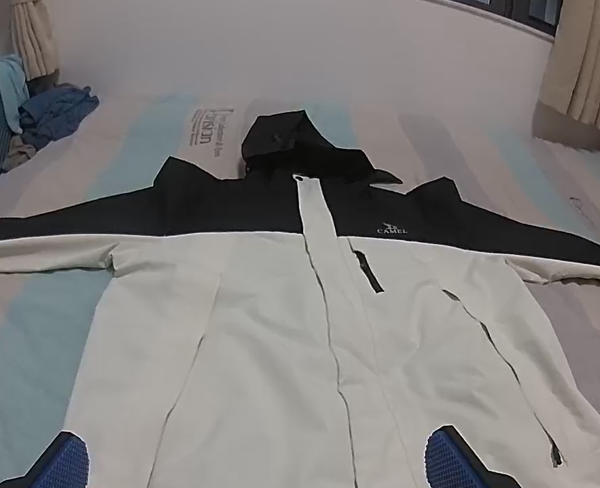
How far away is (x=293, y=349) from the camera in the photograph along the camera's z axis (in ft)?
1.381

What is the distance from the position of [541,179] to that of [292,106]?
0.760 metres

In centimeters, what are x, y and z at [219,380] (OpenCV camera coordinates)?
(-7.5, 12.9, 37.6)

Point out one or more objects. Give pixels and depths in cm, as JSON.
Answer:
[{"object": "jacket", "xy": [300, 366], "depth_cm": 40.3}]

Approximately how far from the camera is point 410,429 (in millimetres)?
353

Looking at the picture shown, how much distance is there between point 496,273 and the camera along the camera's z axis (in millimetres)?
587

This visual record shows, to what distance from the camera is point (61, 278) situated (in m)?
0.499

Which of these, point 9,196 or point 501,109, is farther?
point 501,109

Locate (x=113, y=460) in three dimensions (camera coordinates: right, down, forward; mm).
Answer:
(-151, 173, 283)

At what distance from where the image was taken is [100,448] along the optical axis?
0.290 m

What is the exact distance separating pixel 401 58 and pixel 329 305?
40.56 inches

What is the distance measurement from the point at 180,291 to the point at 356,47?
103.4 centimetres

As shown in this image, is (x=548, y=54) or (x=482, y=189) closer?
(x=482, y=189)

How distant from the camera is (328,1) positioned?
1.108 metres

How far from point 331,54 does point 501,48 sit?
1.921 feet

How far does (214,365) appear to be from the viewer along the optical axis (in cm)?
39.2

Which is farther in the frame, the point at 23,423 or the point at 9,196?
the point at 9,196

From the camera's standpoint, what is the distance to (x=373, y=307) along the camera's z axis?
1.643 feet
